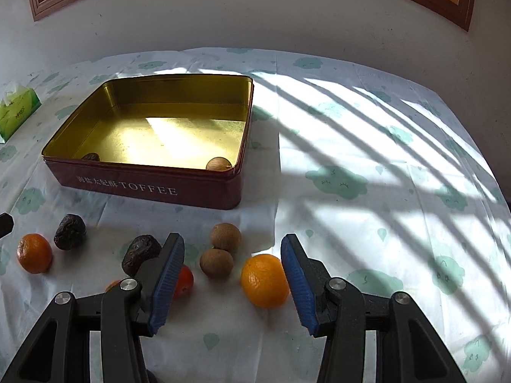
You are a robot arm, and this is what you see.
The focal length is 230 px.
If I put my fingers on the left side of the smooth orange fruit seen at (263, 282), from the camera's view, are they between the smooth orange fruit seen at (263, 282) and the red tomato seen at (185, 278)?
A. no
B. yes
B.
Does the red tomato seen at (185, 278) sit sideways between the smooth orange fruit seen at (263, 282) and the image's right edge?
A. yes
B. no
B.
